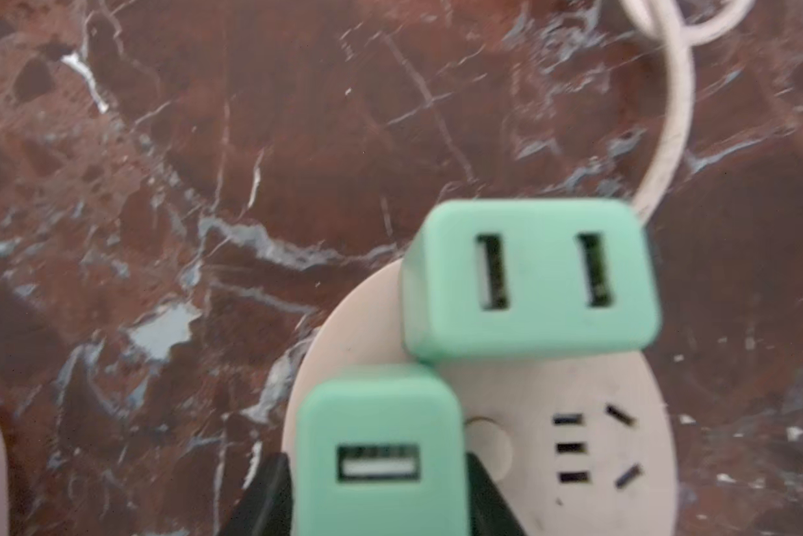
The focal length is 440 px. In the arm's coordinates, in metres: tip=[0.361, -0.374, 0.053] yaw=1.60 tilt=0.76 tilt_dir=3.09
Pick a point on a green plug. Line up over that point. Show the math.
Green plug: pixel (523, 278)
Spot straight below the gripper: (372, 485)
Error right in the picture ≈ 0.023 m
Error up in the picture ≈ 0.036 m
Picture right, in the arm's axes = (cos(yaw), sin(yaw)) = (cos(1.60), sin(1.60)) = (-0.029, 1.000)
Picture up, in the arm's axes = (-sin(yaw), cos(yaw)) = (-1.000, -0.029)
Move = error right × picture right + error up × picture up = 0.023 × (-0.029, 1.000) + 0.036 × (-1.000, -0.029) = (-0.037, 0.022) m
Target = tip + move = (0.361, -0.374) + (-0.037, 0.022) = (0.324, -0.352) m
Length of the move = √((-0.037)² + 0.022²) = 0.043 m
Lined up to begin with (within 0.02 m)? 0.043 ≥ 0.02, so no
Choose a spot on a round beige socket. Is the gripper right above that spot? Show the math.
Round beige socket: pixel (567, 421)
Spot straight below the gripper: (372, 485)
Error right in the picture ≈ 0.049 m
Error up in the picture ≈ 0.011 m
Picture right, in the arm's axes = (cos(yaw), sin(yaw)) = (cos(1.60), sin(1.60)) = (-0.029, 1.000)
Picture up, in the arm's axes = (-sin(yaw), cos(yaw)) = (-1.000, -0.029)
Move = error right × picture right + error up × picture up = 0.049 × (-0.029, 1.000) + 0.011 × (-1.000, -0.029) = (-0.012, 0.049) m
Target = tip + move = (0.361, -0.374) + (-0.012, 0.049) = (0.349, -0.325) m
Length of the move = √((-0.012)² + 0.049²) = 0.050 m
Lined up (within 0.02 m)? 0.050 ≥ 0.02, so no
